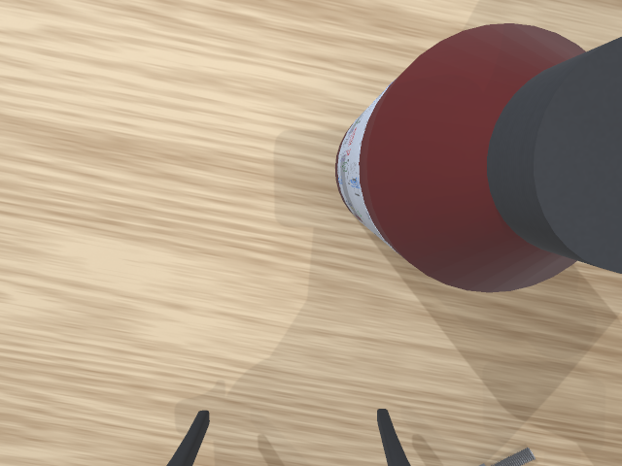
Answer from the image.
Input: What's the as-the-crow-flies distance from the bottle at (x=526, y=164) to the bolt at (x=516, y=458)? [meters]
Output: About 0.199 m apart.
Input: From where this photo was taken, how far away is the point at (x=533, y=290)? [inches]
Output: Close to 7.5 in.
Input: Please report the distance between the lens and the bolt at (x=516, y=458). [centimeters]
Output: The bolt at (x=516, y=458) sits about 19.7 cm away.
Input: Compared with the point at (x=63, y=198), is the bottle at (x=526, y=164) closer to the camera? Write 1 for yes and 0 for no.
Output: 1
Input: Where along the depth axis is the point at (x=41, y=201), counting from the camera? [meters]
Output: 0.181 m, roughly.
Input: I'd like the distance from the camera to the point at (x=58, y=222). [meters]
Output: 0.183 m or so.
